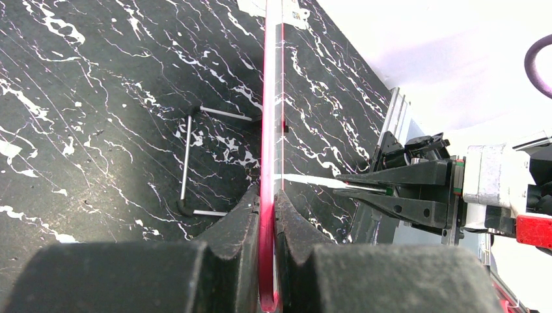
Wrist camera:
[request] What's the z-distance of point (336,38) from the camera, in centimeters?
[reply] approx. 70.0 cm
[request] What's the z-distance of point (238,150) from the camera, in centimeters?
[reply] approx. 43.3 cm
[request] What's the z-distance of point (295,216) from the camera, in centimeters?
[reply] approx. 9.7 cm
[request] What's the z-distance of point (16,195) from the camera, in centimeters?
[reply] approx. 26.9 cm
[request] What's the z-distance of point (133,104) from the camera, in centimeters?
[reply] approx. 35.9 cm
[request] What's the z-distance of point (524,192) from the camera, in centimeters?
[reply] approx. 18.8 cm
